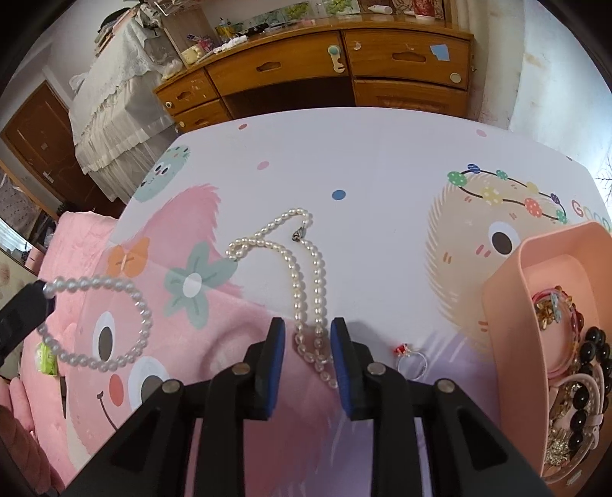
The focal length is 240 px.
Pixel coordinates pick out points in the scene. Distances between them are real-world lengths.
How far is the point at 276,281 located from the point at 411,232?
9.6cm

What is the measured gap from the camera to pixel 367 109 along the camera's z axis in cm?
21.9

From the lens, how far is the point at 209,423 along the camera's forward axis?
0.05 metres

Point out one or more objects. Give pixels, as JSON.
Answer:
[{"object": "pearl bracelet", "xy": [114, 325]}, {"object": "pearl necklace", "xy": [302, 275]}]

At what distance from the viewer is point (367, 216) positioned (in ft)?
0.52

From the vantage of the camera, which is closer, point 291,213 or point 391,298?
point 391,298

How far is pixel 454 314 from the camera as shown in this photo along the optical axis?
114 mm

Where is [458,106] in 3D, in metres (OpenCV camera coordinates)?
(0.425, -0.441, 0.443)

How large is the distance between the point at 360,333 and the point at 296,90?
760 mm

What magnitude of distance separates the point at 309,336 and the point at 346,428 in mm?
59

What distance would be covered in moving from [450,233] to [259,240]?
5.34 inches

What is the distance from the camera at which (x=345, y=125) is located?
0.697 ft

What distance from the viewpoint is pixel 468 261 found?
12.4cm

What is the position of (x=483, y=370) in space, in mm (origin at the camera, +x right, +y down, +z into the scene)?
(100, 61, 94)

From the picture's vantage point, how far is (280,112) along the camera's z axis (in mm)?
261

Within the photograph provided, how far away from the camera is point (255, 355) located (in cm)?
8.7

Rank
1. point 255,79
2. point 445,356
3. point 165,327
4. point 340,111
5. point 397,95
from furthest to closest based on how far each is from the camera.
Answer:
point 255,79 → point 397,95 → point 340,111 → point 165,327 → point 445,356

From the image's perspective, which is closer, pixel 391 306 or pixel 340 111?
pixel 391 306
